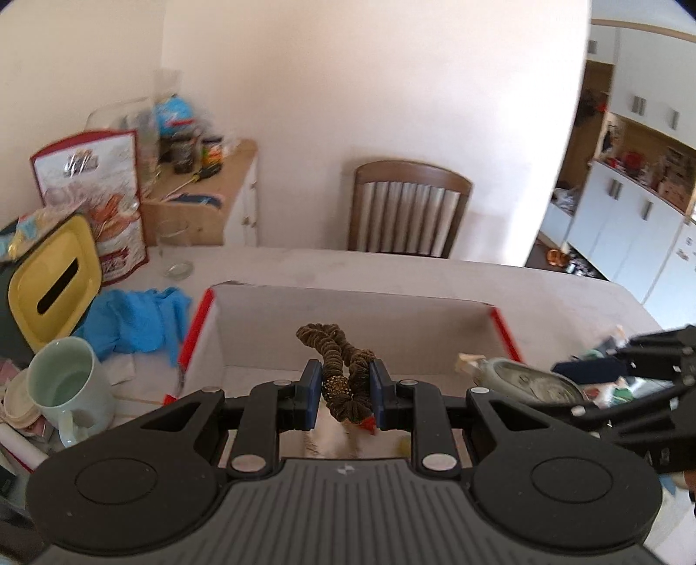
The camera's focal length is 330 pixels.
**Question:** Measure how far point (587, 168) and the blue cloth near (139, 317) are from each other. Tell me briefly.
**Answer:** The distance separating point (587, 168) and the blue cloth near (139, 317) is roughly 3080 mm.

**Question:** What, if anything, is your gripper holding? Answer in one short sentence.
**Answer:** It's holding a dark brown, braided or twisted loop of cord.

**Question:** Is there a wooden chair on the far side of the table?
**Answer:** Yes, there is.

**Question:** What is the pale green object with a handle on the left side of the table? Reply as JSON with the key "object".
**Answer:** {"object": "mug"}

